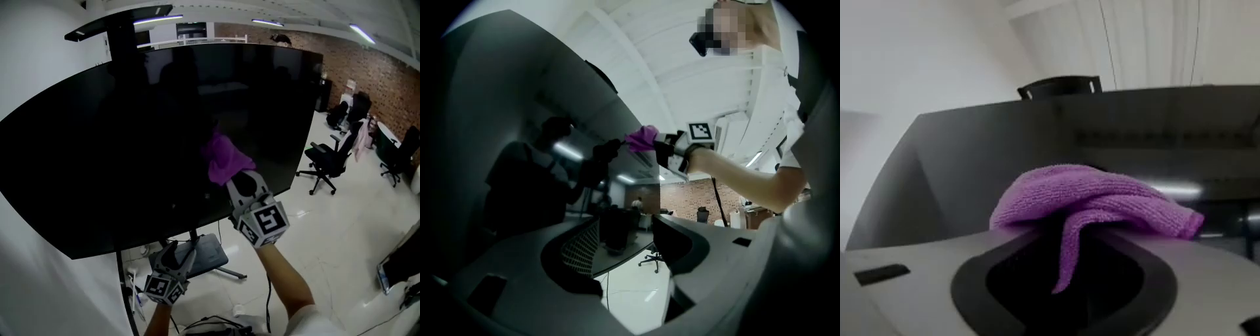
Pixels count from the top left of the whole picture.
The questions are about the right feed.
* **viewer distance to the cloth at (1092, 202):** 0.102 metres
* **farther target (the spot at (1063, 28), the spot at (1062, 103)):** the spot at (1063, 28)
* **closer to viewer the spot at (1057, 37) vs the spot at (954, 51):** the spot at (954, 51)
* **camera depth of the spot at (1195, 59):** 1.007 metres
* **spatial distance the spot at (1108, 205) to the cloth at (1092, 202):** 0.009 metres
* **further back: the spot at (1043, 48) or the spot at (1108, 205):** the spot at (1043, 48)
